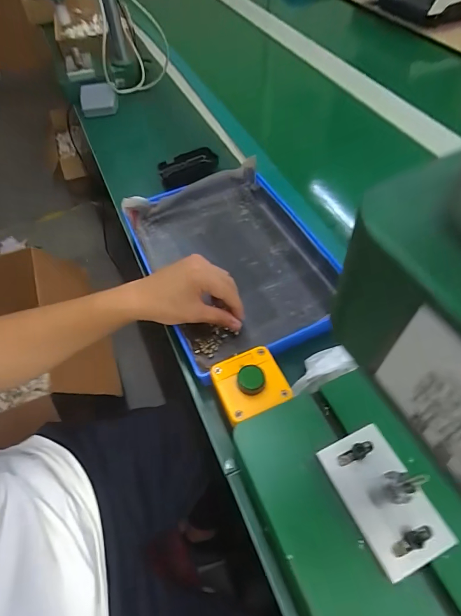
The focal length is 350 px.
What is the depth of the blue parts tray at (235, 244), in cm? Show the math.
Edge pixels: (201, 179), (276, 354)
True size ≈ 27.2 cm
Size in the image = √((276 − 201)² + (354 − 179)²) = 190 px
Distance = focal length × true size / size in the image = 350 × 27.2 / 190 = 50.1 cm
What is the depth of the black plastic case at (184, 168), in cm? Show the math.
Edge pixels: (160, 178), (218, 157)
True size ≈ 11.5 cm
Size in the image = √((218 − 160)² + (178 − 157)²) = 62 px
Distance = focal length × true size / size in the image = 350 × 11.5 / 62 = 64.9 cm
